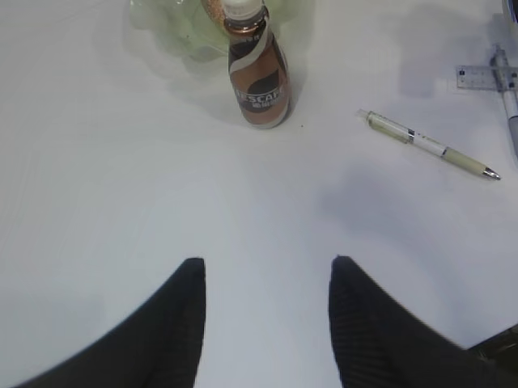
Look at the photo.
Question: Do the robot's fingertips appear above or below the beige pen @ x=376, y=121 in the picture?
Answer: below

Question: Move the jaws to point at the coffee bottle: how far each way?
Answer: left: 0.6 cm; up: 4.0 cm

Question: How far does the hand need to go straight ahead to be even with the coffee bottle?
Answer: 26.5 cm

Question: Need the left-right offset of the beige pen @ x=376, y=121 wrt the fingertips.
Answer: right: 11.7 cm

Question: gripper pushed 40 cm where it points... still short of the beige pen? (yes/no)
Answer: no

